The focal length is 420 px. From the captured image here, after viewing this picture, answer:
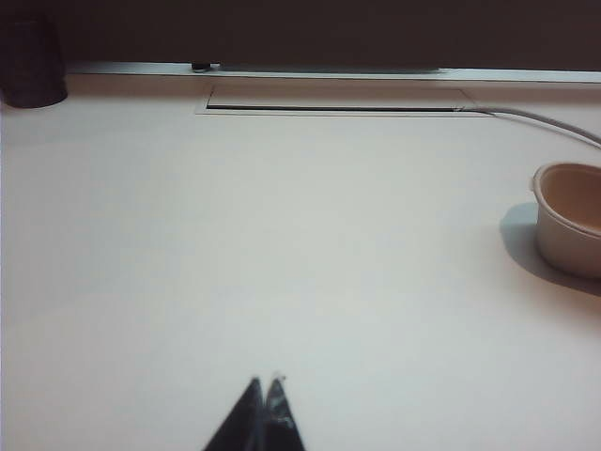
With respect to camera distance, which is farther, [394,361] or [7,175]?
[7,175]

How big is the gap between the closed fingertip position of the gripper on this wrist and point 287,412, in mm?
142

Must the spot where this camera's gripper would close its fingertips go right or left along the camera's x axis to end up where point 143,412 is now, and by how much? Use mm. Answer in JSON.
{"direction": "left", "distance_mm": 76}

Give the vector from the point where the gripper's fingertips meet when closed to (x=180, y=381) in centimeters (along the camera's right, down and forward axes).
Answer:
(-6.1, 4.8, 14.2)

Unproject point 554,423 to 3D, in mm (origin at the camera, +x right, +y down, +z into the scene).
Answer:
(129, 103, 223)

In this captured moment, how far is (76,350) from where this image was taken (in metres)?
0.25

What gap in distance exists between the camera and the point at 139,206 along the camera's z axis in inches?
14.78

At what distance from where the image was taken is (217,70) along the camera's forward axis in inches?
26.57

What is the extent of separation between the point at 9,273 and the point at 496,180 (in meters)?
0.43

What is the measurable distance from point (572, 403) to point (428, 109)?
0.44 m

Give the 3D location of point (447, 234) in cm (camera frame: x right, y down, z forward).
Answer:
(11.5, 0.6, 35.4)

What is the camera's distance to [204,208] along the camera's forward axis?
14.78 inches

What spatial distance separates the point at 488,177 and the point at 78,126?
18.33 inches

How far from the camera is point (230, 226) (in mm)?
354

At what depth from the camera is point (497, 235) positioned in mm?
356

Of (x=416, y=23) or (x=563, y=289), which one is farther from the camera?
(x=416, y=23)

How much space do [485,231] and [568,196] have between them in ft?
0.25

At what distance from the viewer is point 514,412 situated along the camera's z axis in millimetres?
228

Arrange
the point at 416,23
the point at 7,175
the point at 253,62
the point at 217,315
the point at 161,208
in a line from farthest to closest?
the point at 253,62 → the point at 416,23 → the point at 7,175 → the point at 161,208 → the point at 217,315

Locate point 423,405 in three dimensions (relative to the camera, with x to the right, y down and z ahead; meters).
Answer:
(0.061, 0.096, 0.229)

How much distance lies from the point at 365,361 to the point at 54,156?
386 mm

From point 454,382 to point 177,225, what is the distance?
9.39 inches

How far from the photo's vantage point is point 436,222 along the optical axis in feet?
1.21

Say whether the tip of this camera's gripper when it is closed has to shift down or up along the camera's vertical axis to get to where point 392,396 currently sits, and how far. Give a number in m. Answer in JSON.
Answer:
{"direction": "down", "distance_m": 0.055}

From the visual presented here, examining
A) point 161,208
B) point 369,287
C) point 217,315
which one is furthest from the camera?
point 161,208

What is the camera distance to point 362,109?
0.58m

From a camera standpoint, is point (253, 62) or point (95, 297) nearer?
point (95, 297)
